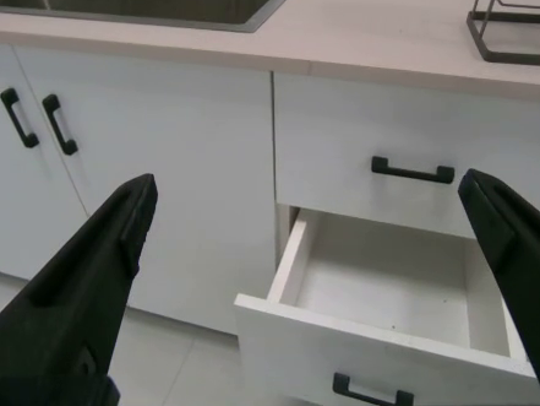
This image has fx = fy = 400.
Which is farther from the spot the photo was taken from, the point at (399, 119) or the drawer near (396, 296)?
A: the drawer near (396, 296)
B: the point at (399, 119)
A
delta depth the point at (446, 231) vs the point at (90, 306)?
A: 14.2 centimetres
B: 25.4 centimetres
C: 81.1 centimetres
D: 45.4 centimetres
D
how much farther is the point at (83, 152) compared to the point at (207, 64)
A: 18.0 centimetres
B: 8.9 centimetres
A
What is the distance between the camera and the point at (169, 130)?
A: 57.1 centimetres
B: 34.8 centimetres
C: 21.3 centimetres
A
